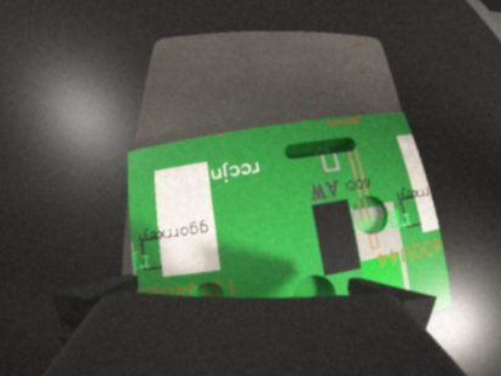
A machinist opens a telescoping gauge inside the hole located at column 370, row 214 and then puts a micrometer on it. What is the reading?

1.0 inches.

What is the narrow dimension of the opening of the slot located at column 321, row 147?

0.4 inches.

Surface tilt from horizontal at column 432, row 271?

0 degrees.

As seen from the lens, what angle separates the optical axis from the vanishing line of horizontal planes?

73 degrees.

